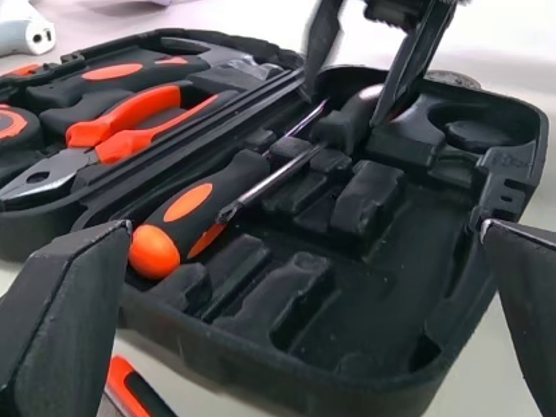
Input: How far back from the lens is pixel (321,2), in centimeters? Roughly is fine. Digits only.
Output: 31
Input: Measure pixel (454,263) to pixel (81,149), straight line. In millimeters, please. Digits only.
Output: 172
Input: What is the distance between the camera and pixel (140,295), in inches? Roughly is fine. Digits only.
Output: 7
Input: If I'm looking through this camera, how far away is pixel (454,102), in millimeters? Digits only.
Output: 316
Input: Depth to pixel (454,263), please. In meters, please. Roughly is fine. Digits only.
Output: 0.21
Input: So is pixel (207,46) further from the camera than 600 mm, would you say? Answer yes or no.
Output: No
